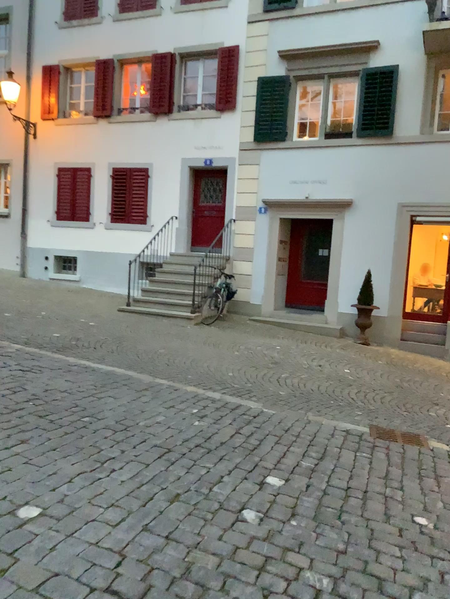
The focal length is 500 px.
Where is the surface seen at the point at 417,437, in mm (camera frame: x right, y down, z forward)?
(1850, 1388, 4762)

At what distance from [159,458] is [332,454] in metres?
1.50

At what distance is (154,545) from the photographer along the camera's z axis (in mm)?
2361

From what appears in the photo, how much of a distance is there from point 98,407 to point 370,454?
2.38 m

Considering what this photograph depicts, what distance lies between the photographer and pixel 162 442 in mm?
3793

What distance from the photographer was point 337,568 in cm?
240

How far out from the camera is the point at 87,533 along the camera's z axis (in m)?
2.38

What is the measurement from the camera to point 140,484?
2996 millimetres

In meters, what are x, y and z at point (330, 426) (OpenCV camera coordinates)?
(1.05, 1.31, 4.90)

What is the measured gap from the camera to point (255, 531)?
8.63 ft

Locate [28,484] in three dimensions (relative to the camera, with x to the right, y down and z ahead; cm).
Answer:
(-110, 108, 279)

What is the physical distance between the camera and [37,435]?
353cm

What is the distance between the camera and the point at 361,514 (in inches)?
119

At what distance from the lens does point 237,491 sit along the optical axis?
3100 mm
